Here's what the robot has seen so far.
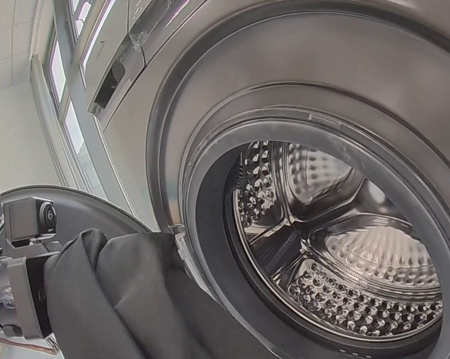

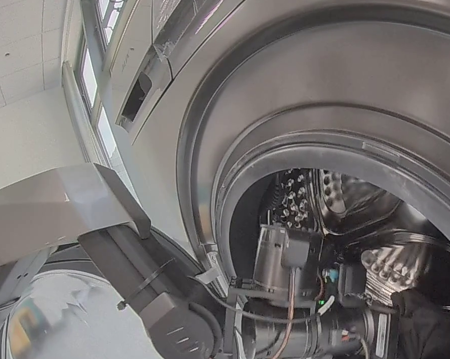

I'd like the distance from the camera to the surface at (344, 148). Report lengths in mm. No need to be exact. In camera coordinates, the surface at (344, 148) has a depth of 136 mm.
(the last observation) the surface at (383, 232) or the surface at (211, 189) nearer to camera In the depth comparison of the surface at (383, 232) and the surface at (211, 189), the closer one is the surface at (211, 189).
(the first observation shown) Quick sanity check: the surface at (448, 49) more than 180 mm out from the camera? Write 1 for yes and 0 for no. 0
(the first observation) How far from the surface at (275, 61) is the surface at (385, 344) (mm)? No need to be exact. As the crow flies, the surface at (385, 344) to the surface at (275, 61) is 329 mm.
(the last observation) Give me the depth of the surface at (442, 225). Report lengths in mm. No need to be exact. From the lens, the surface at (442, 225) is about 96 mm away.
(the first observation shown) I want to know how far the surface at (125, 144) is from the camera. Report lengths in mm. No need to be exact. The camera is separated from the surface at (125, 144) by 376 mm.
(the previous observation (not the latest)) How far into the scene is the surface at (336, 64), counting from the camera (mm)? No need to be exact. The surface at (336, 64) is at a depth of 140 mm.
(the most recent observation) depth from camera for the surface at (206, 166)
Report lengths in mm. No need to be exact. The range from the camera to the surface at (206, 166) is 272 mm.
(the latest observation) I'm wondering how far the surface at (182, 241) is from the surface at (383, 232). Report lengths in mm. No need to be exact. distance from the surface at (383, 232) to the surface at (182, 241) is roughly 359 mm
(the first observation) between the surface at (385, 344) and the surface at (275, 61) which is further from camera As for the surface at (385, 344) and the surface at (275, 61), the farther away is the surface at (385, 344).
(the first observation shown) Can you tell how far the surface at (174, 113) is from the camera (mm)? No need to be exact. The camera is separated from the surface at (174, 113) by 273 mm.
